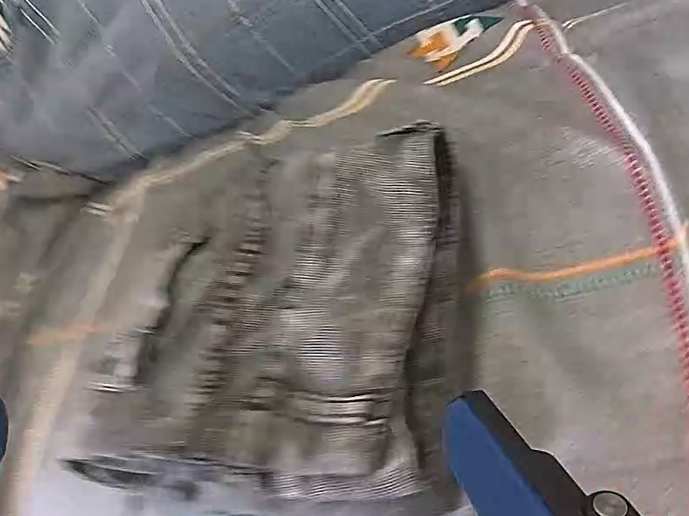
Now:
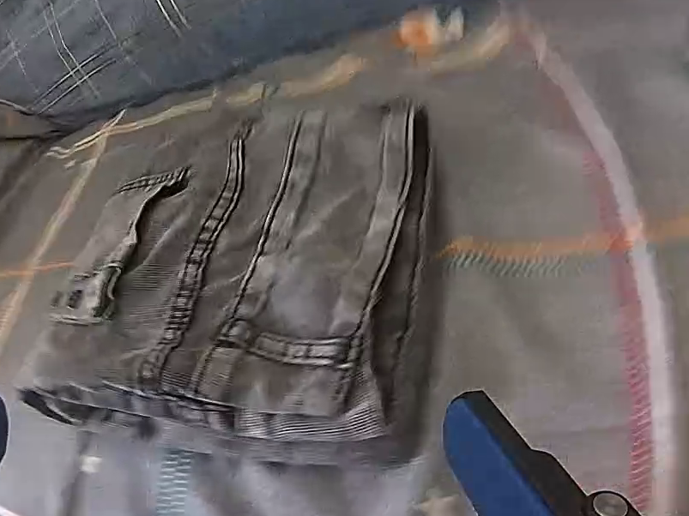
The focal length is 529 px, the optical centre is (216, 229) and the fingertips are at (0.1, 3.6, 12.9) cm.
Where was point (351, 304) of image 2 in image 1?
[381, 355]
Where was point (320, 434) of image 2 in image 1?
[356, 493]
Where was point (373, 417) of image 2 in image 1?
[408, 473]
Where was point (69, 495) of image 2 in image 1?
out of view
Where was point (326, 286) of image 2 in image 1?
[354, 337]
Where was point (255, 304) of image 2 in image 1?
[283, 362]
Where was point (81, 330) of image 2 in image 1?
[118, 399]
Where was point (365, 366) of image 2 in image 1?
[399, 420]
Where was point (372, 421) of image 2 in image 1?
[407, 478]
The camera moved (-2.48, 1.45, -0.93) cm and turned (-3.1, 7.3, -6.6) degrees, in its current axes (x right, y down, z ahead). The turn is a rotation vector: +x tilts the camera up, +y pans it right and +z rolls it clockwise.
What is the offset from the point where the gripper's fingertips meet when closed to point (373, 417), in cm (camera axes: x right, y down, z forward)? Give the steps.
In image 1: (408, 473)
Lens distortion: too large to triangulate
Estimated depth ≈ 21.4 cm
Right of the camera ≈ 6.9 cm
Down from the camera ≈ 8.2 cm
Offset = (right, down, depth) - fingertips = (6.9, 8.2, 21.4) - (0.1, 3.6, 12.9) = (6.8, 4.6, 8.5) cm
Between the fingers? no
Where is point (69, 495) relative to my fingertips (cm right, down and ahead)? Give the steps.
In image 1: out of view, so can't triangulate
Estimated depth ≈ 28.8 cm
Right of the camera ≈ -9.1 cm
Down from the camera ≈ 16.5 cm
Offset = (right, down, depth) - fingertips = (-9.1, 16.5, 28.8) - (0.1, 3.6, 12.9) = (-9.2, 12.9, 15.9) cm
Between the fingers? no
